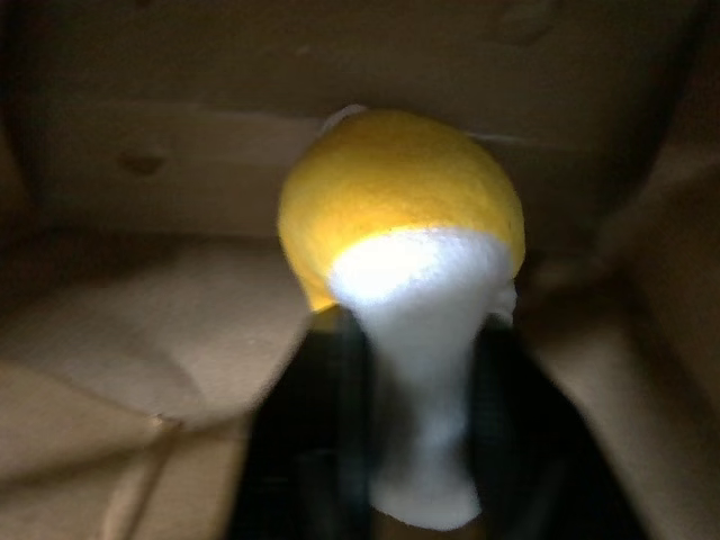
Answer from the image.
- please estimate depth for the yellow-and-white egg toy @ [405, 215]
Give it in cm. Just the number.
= 6.8
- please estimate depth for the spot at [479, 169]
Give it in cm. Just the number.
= 7.7
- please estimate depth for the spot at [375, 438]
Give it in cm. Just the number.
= 7.4
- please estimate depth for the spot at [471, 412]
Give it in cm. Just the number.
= 7.2
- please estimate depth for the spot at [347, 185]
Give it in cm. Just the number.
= 7.4
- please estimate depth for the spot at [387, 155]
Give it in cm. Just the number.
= 7.5
